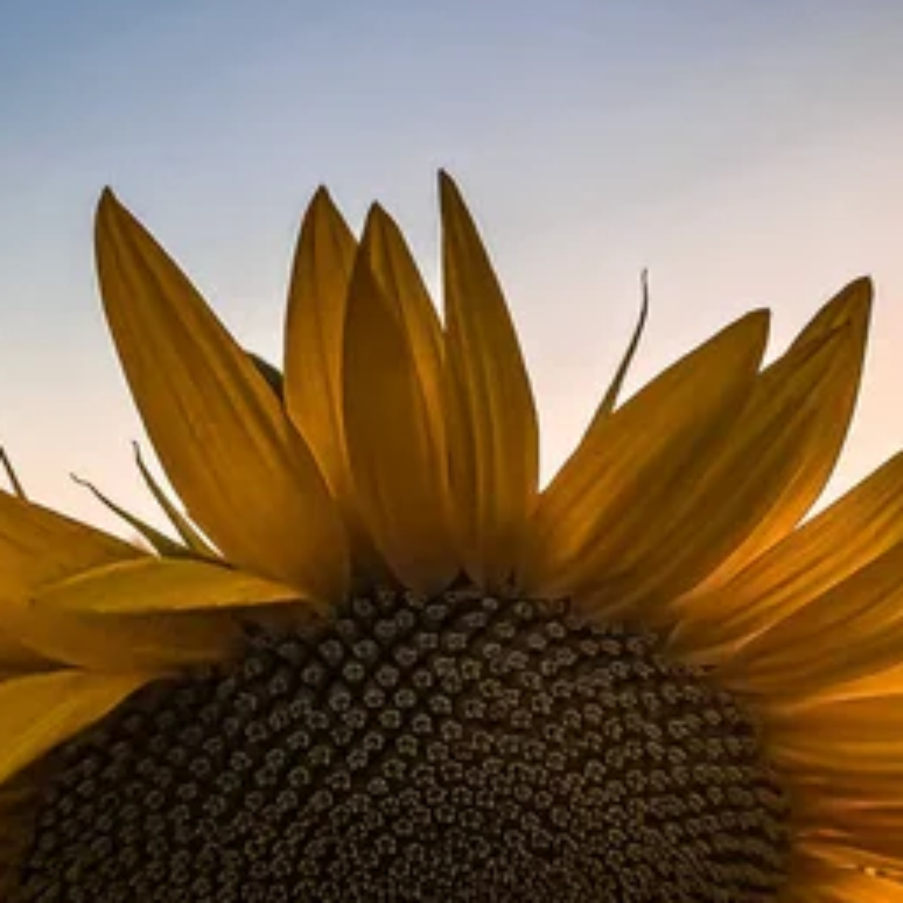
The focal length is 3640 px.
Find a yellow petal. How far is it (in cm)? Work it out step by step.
Location: (484, 400)
Opposite edges: (449, 176), (502, 579)
Size in pixels = sqrt((502 - 449)^2 + (579 - 176)^2) = 406 px
Real size: about 6.9 cm
Depth = focal length * real size / size in pixels = 3640 * 6.9 / 406 = 61.9 cm
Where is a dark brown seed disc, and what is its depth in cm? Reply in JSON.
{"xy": [397, 887], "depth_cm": 64.3}
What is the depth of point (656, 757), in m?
0.671
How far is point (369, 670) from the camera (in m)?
0.647
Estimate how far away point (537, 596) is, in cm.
66.3
